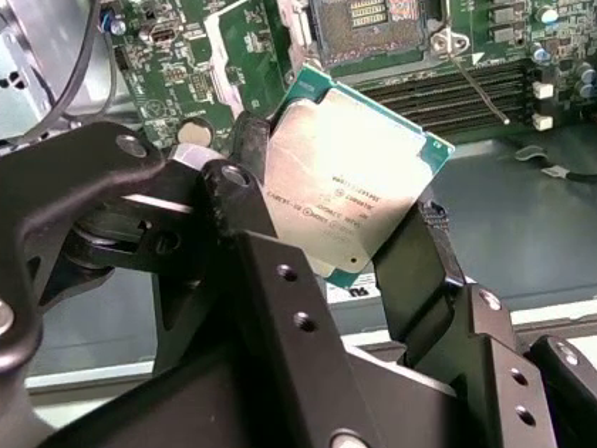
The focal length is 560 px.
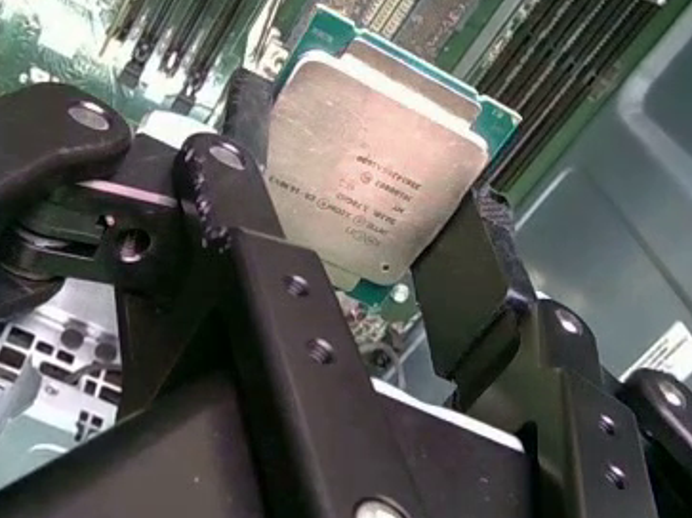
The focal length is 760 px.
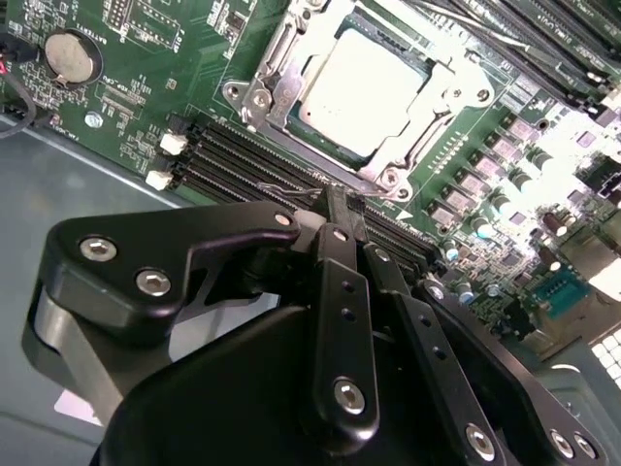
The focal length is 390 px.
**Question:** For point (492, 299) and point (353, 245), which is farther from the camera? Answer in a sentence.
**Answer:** It's point (492, 299).

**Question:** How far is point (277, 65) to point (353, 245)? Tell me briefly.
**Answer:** About 87 mm.

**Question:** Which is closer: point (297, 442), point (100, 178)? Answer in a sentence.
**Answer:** Pretty sure it's point (297, 442).

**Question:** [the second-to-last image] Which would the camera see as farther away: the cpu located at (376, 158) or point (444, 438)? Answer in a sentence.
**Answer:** The cpu located at (376, 158), it's more distant.

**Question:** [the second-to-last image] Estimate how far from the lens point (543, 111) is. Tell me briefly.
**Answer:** Estimated at 285 mm.

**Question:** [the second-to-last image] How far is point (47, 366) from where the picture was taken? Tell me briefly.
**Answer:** About 328 mm.

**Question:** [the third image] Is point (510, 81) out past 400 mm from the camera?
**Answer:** no

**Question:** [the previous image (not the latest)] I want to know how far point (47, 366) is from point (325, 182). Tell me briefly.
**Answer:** About 231 mm, straight-line.

